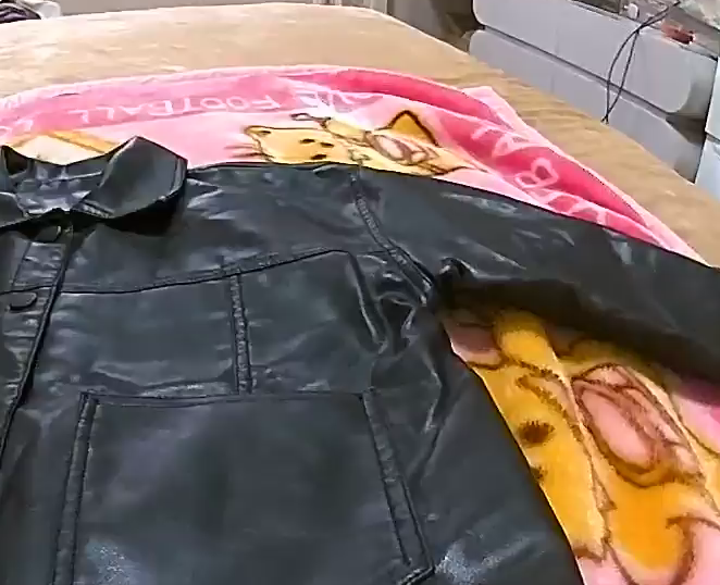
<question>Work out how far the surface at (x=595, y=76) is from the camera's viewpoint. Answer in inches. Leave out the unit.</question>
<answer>70.3</answer>
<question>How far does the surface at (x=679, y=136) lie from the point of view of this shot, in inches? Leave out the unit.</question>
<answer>59.2</answer>
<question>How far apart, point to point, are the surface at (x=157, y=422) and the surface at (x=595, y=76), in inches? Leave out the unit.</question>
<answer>72.6</answer>
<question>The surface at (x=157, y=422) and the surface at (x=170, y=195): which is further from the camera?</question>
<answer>surface at (x=170, y=195)</answer>
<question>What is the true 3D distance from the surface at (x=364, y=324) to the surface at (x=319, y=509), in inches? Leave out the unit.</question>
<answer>5.2</answer>
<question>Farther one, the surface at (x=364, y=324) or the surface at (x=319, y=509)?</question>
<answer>surface at (x=364, y=324)</answer>
